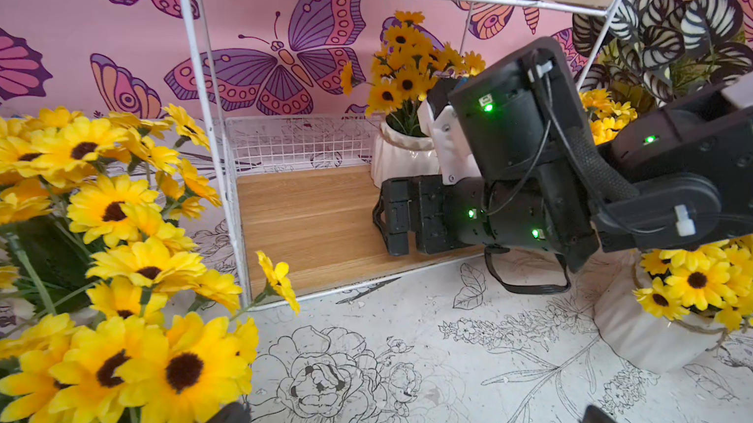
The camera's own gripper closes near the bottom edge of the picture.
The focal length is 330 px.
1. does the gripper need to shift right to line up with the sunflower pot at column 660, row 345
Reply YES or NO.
YES.
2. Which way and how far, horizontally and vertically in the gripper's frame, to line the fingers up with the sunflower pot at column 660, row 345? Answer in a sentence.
To center the sunflower pot at column 660, row 345 on the tool axis, the gripper moves 22.1 centimeters right and 12.8 centimeters down.
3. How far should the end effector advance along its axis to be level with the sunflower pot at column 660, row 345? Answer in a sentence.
The axial distance from the jaws to the sunflower pot at column 660, row 345 is 16.0 centimeters.
